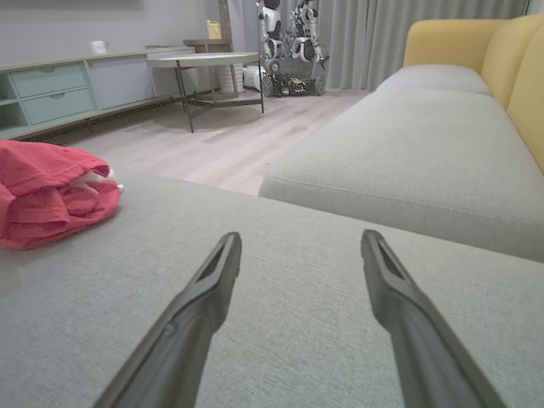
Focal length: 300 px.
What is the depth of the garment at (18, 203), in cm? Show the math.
True span: about 12.3 cm
Endpoints: (18, 249), (19, 142)
Span in pixels = sqrt((19 - 18)^2 + (249 - 142)^2) = 107 px
Distance = focal length * true span / span in pixels = 300 * 12.3 / 107 = 34.5 cm
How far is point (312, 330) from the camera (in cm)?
23.1
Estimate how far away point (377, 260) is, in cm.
9.1
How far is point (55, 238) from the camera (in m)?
0.350
